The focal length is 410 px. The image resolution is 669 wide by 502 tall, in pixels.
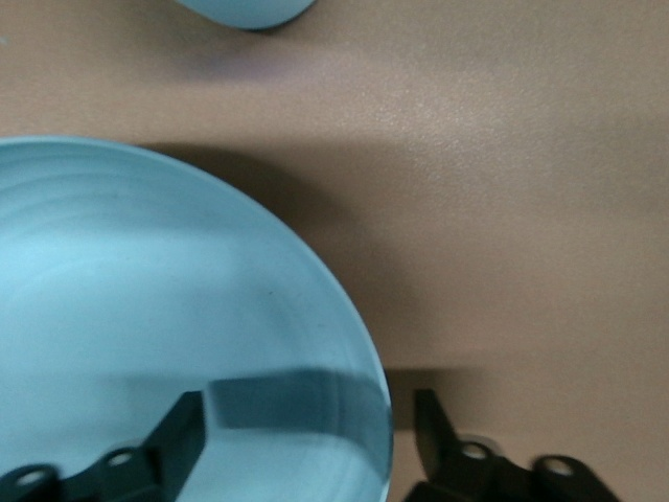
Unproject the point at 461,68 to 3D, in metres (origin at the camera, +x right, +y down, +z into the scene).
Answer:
(0.040, -0.059, 0.129)

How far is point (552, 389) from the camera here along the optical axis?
15.4 cm

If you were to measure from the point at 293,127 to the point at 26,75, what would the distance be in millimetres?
90

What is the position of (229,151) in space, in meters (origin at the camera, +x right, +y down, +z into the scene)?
(-0.037, -0.035, 0.137)

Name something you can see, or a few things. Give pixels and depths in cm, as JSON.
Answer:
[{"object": "light blue plate", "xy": [147, 315], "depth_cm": 14.9}]

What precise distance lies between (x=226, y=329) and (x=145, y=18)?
4.23 inches

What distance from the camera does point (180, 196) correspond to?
0.440 ft

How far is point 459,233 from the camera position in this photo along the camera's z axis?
0.464ft

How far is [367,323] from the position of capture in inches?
5.91

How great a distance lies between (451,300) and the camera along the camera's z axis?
0.147 m

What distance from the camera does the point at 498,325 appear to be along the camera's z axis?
0.149m

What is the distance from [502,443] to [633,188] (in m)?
0.107

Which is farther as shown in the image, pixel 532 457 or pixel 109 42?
pixel 532 457

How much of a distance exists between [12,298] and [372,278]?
0.133 meters

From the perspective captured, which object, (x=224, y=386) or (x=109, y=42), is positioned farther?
(x=224, y=386)

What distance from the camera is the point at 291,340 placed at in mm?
148

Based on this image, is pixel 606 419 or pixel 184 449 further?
pixel 606 419

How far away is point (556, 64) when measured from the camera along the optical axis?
128 mm
